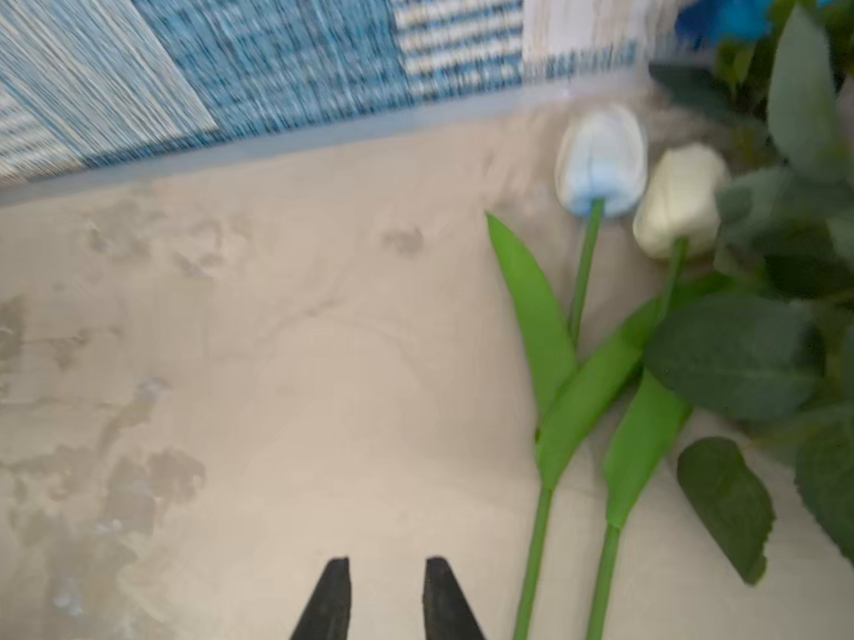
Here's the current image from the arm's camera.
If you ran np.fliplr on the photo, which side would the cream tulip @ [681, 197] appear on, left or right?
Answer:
left
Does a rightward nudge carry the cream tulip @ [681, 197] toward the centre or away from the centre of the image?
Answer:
away from the centre
